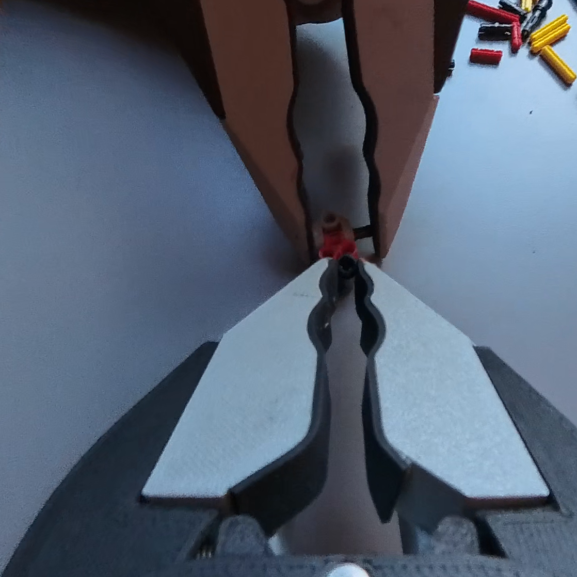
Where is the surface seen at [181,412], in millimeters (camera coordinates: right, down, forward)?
(-19, 24, 81)

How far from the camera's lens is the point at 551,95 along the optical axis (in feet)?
0.619

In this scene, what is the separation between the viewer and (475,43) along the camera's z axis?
0.207m

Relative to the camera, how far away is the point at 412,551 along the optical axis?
0.436 feet

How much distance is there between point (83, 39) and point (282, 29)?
0.172 meters

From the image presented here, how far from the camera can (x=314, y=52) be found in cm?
22.3

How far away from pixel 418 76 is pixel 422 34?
0.011 m

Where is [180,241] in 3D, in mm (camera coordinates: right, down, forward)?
(-46, -20, 197)

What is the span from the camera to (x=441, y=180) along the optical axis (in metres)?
0.184

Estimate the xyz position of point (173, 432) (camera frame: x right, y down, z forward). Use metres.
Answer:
(-0.020, 0.026, 0.077)

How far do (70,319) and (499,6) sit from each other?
259 mm

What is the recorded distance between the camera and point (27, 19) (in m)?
0.265

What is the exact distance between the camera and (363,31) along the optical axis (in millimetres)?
128

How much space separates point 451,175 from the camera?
0.184 meters

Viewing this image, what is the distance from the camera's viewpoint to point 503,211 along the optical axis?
0.173m
